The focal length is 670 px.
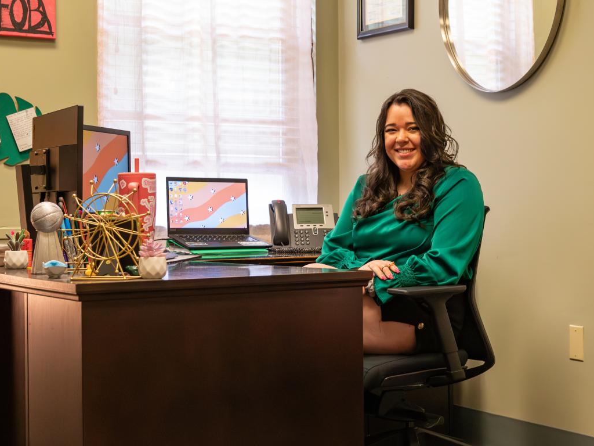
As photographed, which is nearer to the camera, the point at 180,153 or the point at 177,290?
the point at 177,290

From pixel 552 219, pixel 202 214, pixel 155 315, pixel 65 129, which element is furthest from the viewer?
pixel 202 214

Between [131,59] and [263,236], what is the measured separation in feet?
3.36

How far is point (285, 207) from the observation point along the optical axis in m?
2.98

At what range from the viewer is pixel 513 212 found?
2.54m

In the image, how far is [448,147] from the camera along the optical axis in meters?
2.65

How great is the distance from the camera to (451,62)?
2795 mm

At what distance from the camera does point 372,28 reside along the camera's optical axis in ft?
10.5

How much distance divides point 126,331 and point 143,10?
7.11 feet

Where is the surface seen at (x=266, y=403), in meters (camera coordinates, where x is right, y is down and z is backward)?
(-0.06, 0.38, -1.41)

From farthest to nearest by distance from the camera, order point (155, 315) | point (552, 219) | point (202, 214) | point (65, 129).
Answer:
1. point (202, 214)
2. point (552, 219)
3. point (65, 129)
4. point (155, 315)

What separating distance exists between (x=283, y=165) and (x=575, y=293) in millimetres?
1550

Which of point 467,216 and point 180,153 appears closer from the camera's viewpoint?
point 467,216

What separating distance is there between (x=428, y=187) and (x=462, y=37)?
951mm

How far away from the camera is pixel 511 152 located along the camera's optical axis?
101 inches

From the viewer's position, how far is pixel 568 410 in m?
2.37

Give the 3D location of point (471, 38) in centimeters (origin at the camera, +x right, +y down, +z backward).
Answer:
(71, -75, -272)

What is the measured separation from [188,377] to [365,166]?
83.1 inches

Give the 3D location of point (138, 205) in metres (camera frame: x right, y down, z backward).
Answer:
(-0.40, -0.04, -1.70)

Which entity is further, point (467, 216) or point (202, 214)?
point (202, 214)

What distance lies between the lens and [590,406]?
7.54 ft

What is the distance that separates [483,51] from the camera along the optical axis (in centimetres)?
267

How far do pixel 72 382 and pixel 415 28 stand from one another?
2286mm
